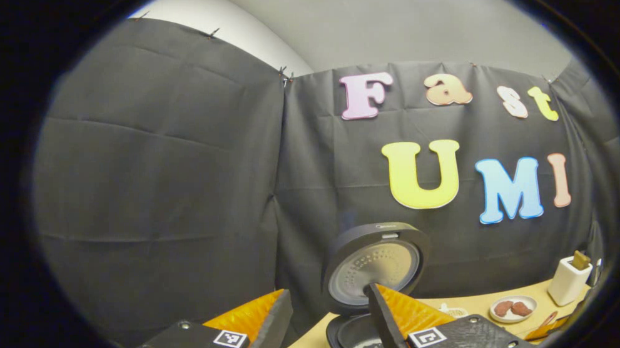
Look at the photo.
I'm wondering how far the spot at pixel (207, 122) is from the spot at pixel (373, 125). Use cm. Straight line: 75.1 cm.
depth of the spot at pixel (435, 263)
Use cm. It's 62.3 cm away.
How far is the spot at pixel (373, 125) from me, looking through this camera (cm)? Looks like 89.9 cm.
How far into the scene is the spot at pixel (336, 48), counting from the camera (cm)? The depth is 224.1 cm.
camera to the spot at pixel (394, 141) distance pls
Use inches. It's roughly 32.9 in from the lens.
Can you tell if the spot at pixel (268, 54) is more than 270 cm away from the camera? no
